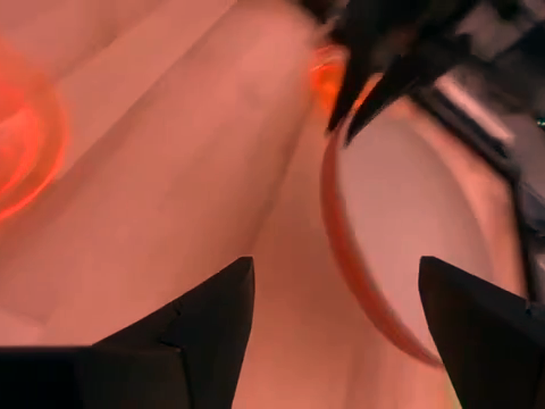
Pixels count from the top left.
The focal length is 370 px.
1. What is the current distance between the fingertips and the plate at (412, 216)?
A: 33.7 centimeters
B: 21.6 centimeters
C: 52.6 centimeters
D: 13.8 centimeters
B
